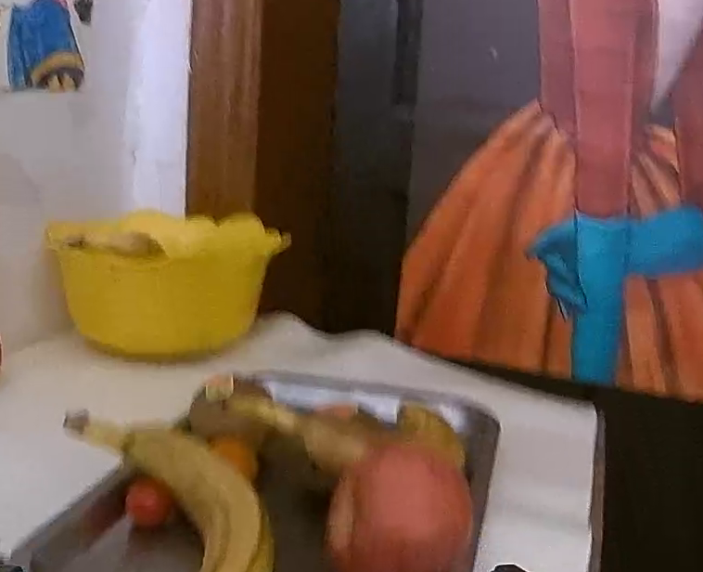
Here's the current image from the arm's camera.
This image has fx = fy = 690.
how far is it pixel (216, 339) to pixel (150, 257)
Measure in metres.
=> 0.09 m.
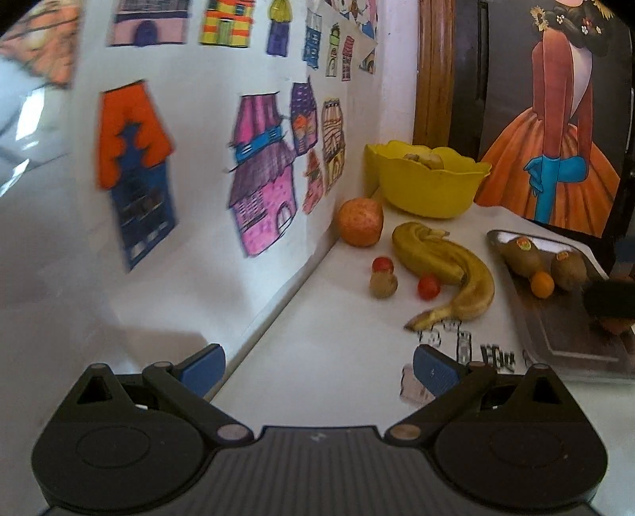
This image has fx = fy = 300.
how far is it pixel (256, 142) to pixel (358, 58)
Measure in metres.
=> 0.27 m.
